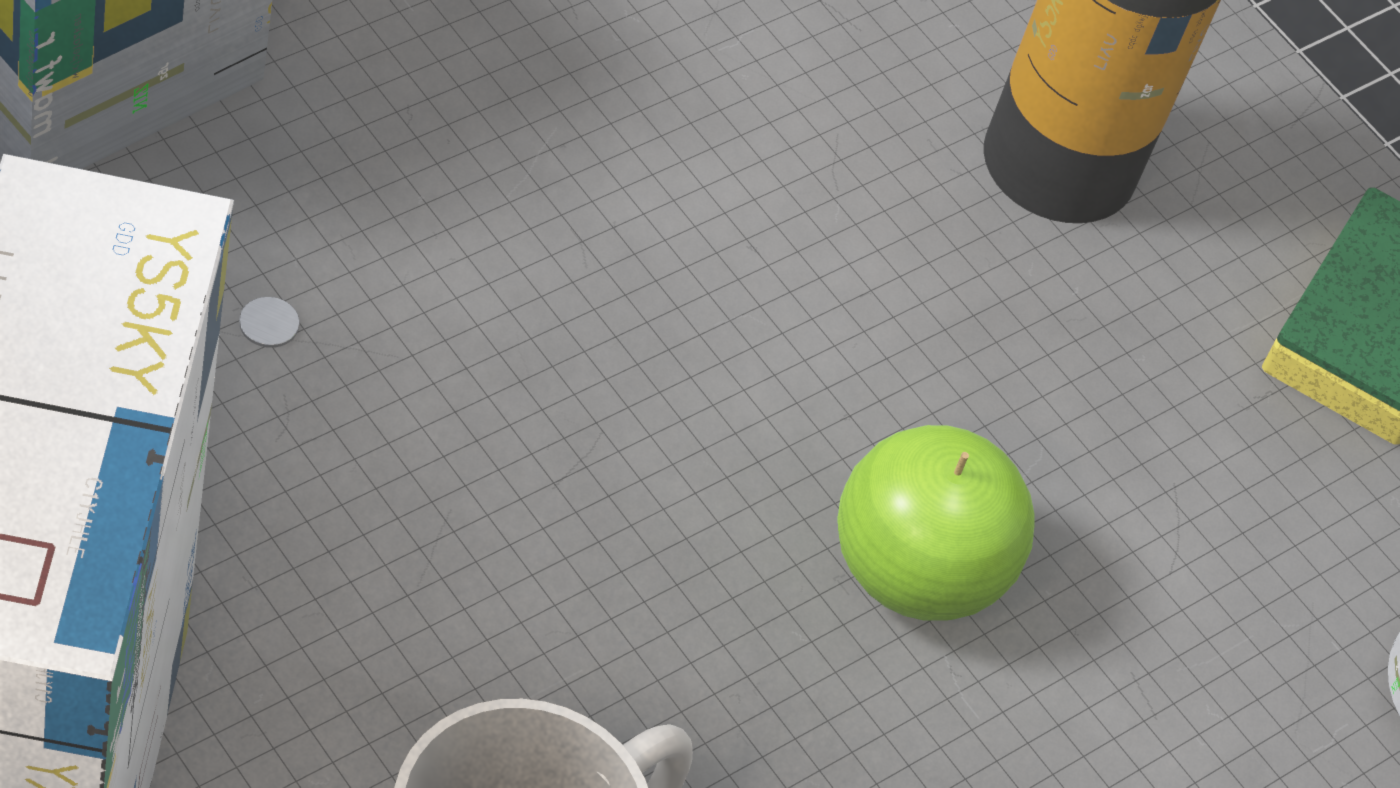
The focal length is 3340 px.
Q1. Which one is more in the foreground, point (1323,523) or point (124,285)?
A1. point (124,285)

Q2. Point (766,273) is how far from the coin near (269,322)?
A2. approximately 7.1 inches

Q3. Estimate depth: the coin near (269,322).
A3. approximately 45.2 inches

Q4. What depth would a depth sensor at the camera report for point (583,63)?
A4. approximately 49.1 inches

